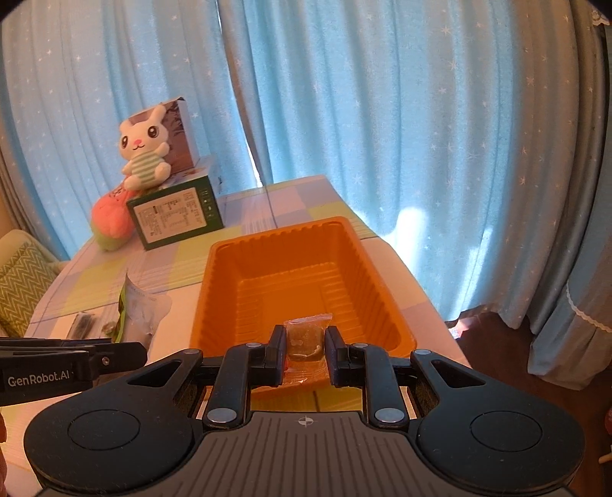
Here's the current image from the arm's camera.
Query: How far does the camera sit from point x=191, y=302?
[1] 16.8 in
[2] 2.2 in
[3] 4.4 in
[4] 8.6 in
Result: [1]
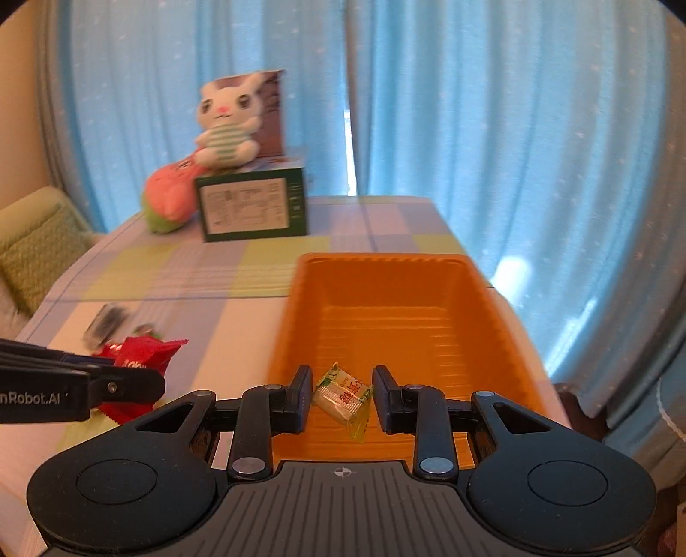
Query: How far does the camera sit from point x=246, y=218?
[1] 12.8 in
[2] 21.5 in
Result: [2]
